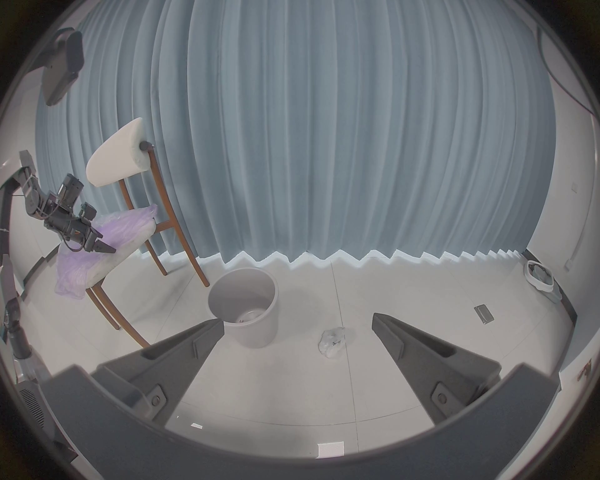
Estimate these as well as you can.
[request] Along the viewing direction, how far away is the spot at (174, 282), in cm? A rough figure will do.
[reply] 76 centimeters
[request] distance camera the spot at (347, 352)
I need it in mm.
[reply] 480 millimeters
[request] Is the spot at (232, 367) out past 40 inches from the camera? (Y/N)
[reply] N
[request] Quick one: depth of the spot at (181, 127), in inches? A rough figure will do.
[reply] 20 inches
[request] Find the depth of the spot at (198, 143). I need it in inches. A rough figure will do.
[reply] 21 inches
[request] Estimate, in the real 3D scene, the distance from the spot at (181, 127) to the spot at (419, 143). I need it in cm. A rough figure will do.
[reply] 102 centimeters
